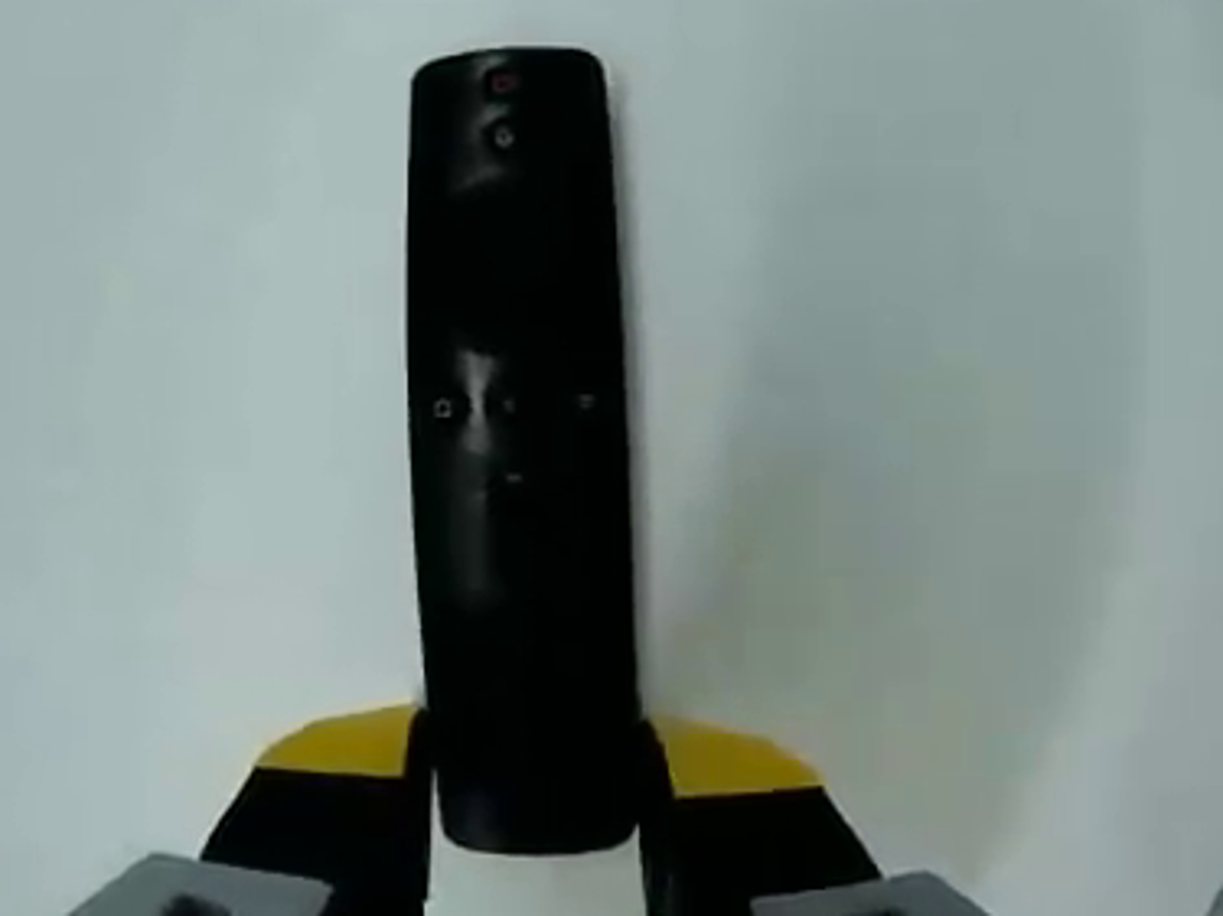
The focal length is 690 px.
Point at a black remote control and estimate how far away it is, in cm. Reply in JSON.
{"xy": [516, 448], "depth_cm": 10.7}
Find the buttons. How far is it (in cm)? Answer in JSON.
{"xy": [507, 132], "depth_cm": 11.0}
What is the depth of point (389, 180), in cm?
13.1
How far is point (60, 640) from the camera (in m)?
0.127
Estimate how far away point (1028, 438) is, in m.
0.120
